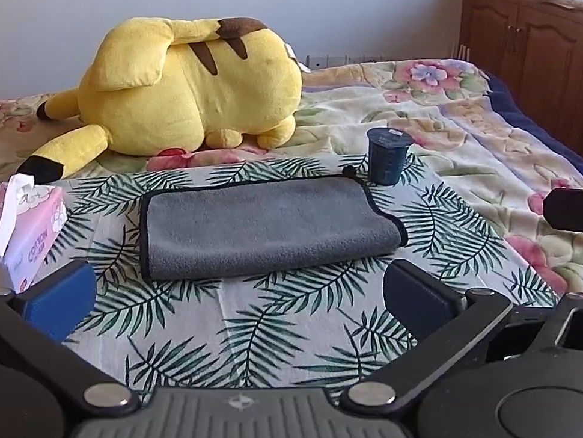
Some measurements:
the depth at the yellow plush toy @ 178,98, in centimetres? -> 70.5 cm
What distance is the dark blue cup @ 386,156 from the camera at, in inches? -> 23.4 in
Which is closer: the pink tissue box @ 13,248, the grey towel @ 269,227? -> the pink tissue box
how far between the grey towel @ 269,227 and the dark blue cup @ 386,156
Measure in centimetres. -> 20.5 cm
